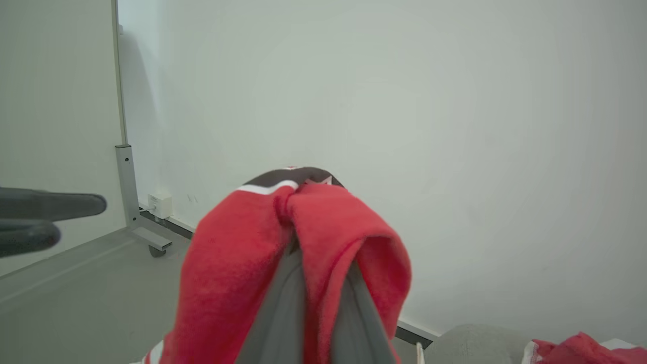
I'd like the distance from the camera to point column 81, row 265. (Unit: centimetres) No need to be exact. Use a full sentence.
The estimated depth of point column 81, row 265 from the camera is 79 cm.
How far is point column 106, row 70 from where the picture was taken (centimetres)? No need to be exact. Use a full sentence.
The range from the camera to point column 106, row 70 is 70 cm.
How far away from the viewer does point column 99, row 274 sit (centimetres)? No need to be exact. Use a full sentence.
Seen from the camera, point column 99, row 274 lies at a depth of 78 cm.
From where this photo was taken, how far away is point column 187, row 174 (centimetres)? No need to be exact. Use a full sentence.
Measured from the camera, point column 187, row 174 is 92 cm away.
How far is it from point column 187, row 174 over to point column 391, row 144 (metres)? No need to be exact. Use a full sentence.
The distance separating point column 187, row 174 and point column 391, row 144 is roughly 0.75 m.
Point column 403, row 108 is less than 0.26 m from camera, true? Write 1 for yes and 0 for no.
0
